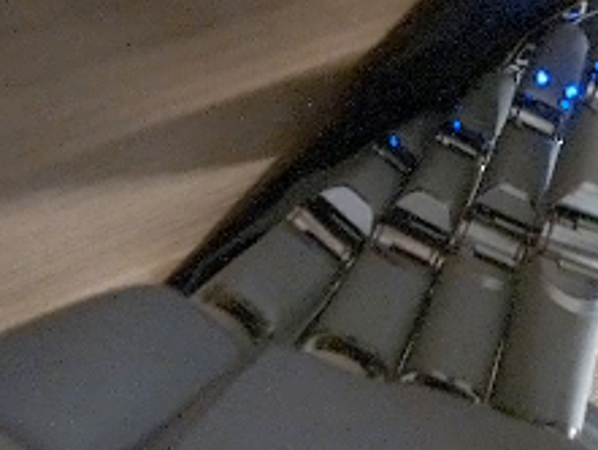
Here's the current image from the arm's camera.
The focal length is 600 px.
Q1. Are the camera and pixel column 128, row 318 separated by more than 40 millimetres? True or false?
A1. true

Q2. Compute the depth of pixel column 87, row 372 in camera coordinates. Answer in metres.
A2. I'd estimate 0.072 metres.

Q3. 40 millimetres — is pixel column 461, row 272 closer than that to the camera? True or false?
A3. false

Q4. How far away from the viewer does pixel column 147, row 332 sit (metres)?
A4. Maybe 0.077 metres.

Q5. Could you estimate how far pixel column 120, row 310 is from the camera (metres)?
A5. It's roughly 0.078 metres from the lens.

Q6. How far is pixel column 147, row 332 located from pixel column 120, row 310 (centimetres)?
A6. 0.4 centimetres or so.

